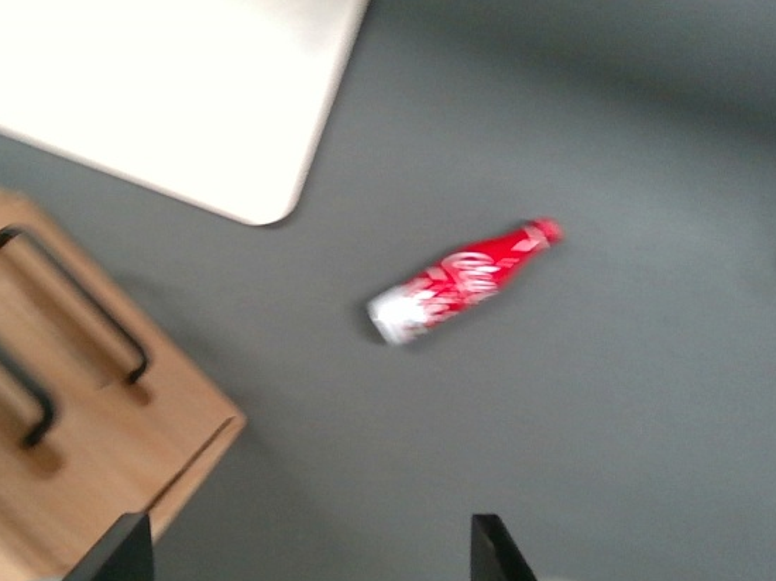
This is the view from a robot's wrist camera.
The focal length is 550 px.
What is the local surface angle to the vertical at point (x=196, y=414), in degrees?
0
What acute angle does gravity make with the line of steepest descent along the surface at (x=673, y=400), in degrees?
90
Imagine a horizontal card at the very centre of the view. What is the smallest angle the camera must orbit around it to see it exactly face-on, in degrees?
6
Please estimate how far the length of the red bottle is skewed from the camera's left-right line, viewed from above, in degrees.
28
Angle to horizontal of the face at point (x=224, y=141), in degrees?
1
